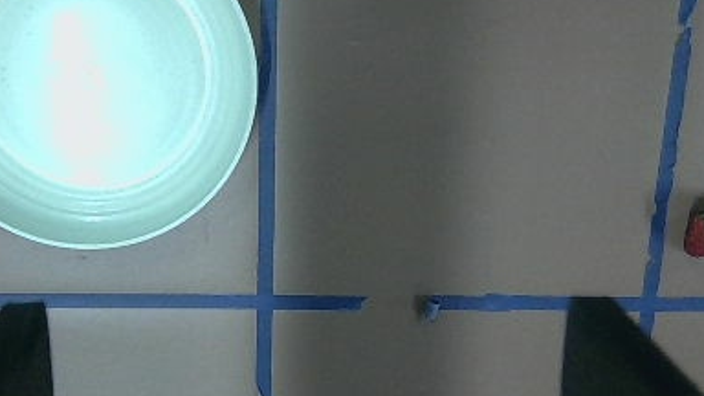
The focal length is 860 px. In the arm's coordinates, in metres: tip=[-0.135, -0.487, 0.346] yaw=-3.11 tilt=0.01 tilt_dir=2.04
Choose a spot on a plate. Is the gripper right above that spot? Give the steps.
Plate: at (79, 65)
Going straight down, the gripper lands at: (275, 57)
Offset right in the picture ≈ -0.112 m
Offset up in the picture ≈ -0.002 m
Picture right, in the arm's axes = (cos(yaw), sin(yaw)) = (cos(-3.11), sin(-3.11)) = (-1.000, -0.032)
Picture up, in the arm's axes = (-sin(yaw), cos(yaw)) = (0.032, -1.000)
Move = offset right * picture right + offset up * picture up = -0.112 * (-1.000, -0.032) + (-0.002) * (0.032, -1.000) = (0.112, 0.006) m
New position = tip + move = (-0.135, -0.487) + (0.112, 0.006) = (-0.023, -0.481) m
Distance to move = sqrt(0.112^2 + 0.006^2) = 0.112 m
Lined up (within 0.02 m)? 0.112 >= 0.02, so no
